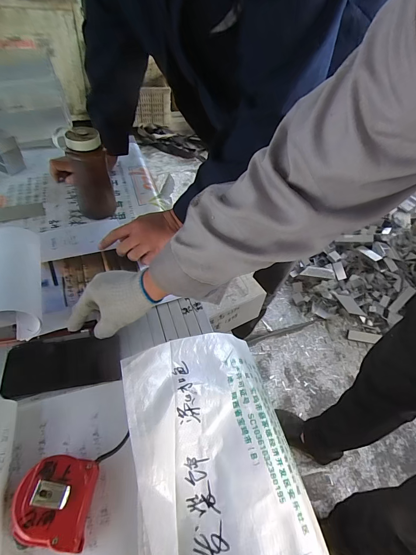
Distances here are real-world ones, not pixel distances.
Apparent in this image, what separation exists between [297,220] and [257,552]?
382 millimetres

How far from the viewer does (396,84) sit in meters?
0.212

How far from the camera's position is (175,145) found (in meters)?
2.415

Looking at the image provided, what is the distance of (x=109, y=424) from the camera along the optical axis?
16.45 inches

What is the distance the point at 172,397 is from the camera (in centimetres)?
42.3

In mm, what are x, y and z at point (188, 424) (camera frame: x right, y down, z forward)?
(-27, 203, 415)

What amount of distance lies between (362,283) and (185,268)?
1241 millimetres

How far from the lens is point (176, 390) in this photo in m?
0.432

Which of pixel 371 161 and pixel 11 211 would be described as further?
pixel 11 211

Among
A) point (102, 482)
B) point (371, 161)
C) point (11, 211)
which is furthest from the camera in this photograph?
point (11, 211)

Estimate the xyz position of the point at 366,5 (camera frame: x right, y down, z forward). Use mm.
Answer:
(268, -459, 508)

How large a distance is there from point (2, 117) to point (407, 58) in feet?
5.796

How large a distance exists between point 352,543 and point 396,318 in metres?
0.882

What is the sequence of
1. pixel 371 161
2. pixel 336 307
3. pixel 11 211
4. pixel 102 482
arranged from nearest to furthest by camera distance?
pixel 371 161 < pixel 102 482 < pixel 11 211 < pixel 336 307

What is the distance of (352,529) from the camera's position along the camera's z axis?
2.387 feet

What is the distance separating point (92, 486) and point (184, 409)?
0.452 feet

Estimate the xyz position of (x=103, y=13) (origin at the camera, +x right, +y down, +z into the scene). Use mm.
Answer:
(-220, -556, 634)

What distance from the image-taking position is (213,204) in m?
0.374

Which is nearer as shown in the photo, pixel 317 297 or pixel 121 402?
pixel 121 402

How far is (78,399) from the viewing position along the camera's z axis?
1.436 ft

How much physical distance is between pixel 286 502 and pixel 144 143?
2567mm

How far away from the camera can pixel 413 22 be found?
0.193 m

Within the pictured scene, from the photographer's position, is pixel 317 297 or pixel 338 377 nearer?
pixel 338 377
